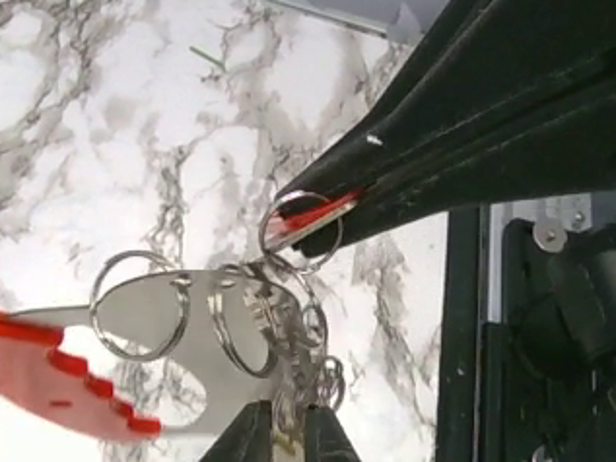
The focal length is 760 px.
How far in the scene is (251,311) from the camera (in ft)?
0.56

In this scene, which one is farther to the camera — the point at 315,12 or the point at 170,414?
the point at 315,12

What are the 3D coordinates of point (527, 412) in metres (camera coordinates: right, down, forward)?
(0.155, 0.127, 0.521)

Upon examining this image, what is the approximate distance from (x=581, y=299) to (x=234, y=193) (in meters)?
0.25

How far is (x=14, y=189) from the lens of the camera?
506 mm

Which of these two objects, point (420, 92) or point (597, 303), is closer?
point (420, 92)

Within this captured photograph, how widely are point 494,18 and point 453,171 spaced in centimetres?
2.7

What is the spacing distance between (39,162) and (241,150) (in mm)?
140

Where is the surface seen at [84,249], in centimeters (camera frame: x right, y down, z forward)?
(-14.5, 1.3, 49.9)

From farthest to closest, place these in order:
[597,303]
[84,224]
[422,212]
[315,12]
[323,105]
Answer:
[315,12] > [323,105] > [84,224] > [597,303] > [422,212]

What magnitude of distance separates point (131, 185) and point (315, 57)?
190 millimetres

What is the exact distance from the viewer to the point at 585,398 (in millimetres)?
535

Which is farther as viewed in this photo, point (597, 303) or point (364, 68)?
point (364, 68)

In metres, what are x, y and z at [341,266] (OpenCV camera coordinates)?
(0.024, 0.026, 0.544)

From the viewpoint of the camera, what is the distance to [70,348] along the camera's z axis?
1.532 feet

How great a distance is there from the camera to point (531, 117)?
0.413 feet

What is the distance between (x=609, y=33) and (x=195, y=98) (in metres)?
0.49

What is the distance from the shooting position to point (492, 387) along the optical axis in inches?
20.78

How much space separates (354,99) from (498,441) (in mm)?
284

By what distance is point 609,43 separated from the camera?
109 mm

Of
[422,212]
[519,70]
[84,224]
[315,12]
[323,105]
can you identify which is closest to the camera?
[519,70]

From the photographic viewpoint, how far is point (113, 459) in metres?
0.44

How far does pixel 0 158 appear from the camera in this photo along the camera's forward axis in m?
0.51
